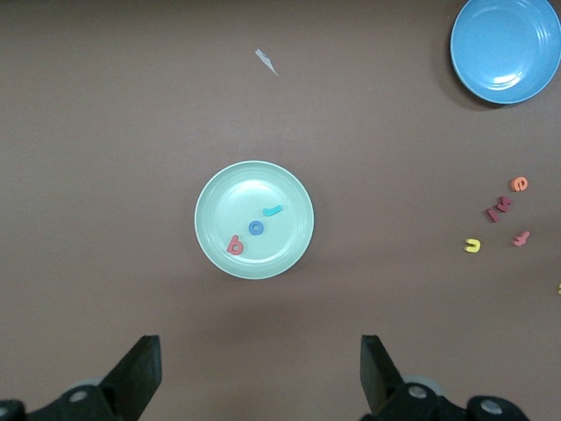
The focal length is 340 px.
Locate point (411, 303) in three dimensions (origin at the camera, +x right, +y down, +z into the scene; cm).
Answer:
(23.5, 16.2, 61.9)

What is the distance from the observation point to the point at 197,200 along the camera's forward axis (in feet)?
1.818

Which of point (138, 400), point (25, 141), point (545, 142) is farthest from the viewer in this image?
point (545, 142)

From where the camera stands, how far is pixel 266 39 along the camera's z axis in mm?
566

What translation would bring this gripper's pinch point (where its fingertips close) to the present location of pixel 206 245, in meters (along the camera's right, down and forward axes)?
(-0.117, -0.011, 0.400)

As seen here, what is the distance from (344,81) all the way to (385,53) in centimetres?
8.5

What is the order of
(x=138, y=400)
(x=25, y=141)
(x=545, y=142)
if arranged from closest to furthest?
1. (x=138, y=400)
2. (x=25, y=141)
3. (x=545, y=142)

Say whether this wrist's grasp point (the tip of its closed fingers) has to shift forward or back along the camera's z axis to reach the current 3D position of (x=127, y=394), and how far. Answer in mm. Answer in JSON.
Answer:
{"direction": "back", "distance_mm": 47}

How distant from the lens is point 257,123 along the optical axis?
0.577 meters

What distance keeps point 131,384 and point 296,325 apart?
51.3 cm

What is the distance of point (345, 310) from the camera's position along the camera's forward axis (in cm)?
61.2

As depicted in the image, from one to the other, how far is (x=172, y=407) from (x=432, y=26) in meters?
0.813

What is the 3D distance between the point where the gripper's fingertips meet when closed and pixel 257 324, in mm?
461

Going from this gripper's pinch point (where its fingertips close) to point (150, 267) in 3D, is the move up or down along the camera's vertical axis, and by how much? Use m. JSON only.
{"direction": "down", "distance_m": 0.029}

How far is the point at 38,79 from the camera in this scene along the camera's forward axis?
0.548 metres

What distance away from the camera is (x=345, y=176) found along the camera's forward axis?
0.594 meters

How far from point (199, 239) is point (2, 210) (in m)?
0.333

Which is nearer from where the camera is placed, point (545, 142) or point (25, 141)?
point (25, 141)

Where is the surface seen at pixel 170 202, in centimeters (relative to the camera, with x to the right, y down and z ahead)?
(-19.2, -2.1, 57.8)

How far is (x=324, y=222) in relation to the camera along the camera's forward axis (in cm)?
59.8

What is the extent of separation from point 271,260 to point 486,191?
408 mm

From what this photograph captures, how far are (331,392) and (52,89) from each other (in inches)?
28.05

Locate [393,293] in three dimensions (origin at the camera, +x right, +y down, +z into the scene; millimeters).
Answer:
(200, 144, 615)

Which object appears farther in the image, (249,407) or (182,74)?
(249,407)

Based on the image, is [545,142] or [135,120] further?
[545,142]

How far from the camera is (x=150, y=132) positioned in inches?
22.29

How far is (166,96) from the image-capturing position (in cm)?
56.3
